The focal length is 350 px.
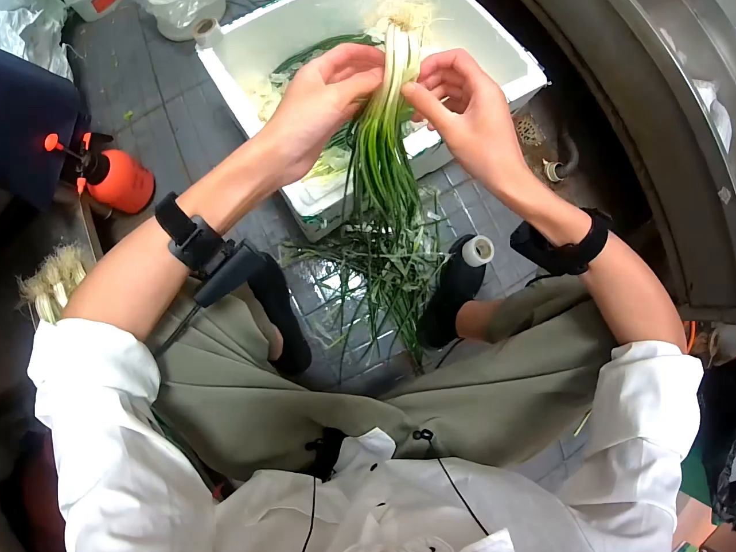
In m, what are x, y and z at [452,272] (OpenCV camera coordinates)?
(0.200, -0.008, 0.813)

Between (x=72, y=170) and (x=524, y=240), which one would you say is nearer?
(x=524, y=240)

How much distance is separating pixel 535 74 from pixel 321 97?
0.598 m

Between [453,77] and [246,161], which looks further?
[453,77]

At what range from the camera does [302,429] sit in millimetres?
393

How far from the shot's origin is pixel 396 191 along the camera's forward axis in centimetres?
38.0

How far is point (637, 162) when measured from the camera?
65.8 centimetres

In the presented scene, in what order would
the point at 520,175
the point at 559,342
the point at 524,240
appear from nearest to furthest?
1. the point at 520,175
2. the point at 524,240
3. the point at 559,342

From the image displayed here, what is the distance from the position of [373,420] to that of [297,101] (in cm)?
37.8

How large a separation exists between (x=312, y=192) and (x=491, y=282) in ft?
1.823

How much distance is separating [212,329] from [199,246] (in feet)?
0.448

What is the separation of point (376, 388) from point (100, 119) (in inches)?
44.89

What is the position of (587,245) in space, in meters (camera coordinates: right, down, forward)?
(0.194, -0.024, 0.264)

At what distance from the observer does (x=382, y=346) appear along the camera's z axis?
0.828 metres

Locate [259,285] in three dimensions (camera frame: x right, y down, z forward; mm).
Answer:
(-247, 22, 777)

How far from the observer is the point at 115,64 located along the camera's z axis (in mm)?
795

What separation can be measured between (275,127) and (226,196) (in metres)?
0.065

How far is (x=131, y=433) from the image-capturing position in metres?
0.192

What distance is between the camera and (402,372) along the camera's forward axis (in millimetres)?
822

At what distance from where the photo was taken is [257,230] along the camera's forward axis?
802mm

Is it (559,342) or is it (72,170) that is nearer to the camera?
(559,342)

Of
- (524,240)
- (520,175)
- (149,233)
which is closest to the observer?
(149,233)

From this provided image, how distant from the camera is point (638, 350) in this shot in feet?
0.832
